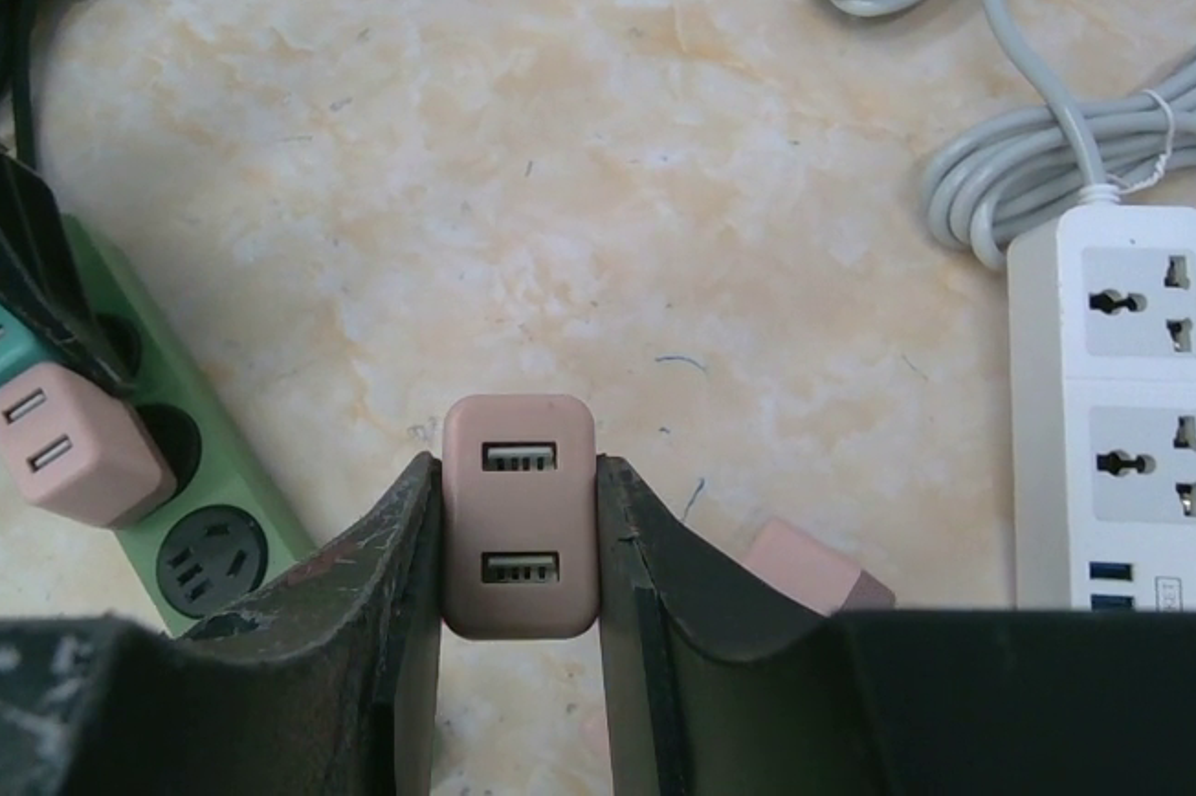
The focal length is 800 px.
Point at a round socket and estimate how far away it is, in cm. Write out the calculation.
Position in the image: (213, 543)
Opposite edges: (157, 584), (262, 532)
Apparent size = √((262 - 157)² + (584 - 532)²) = 117 px
Real size ≈ 3.7 cm
Depth = focal length · real size / apparent size = 800 · 3.7 / 117 = 25.3 cm
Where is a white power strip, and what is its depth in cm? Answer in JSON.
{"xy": [1121, 391], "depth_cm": 23.8}
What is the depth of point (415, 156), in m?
0.337
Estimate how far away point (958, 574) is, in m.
0.271
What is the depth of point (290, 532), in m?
0.270
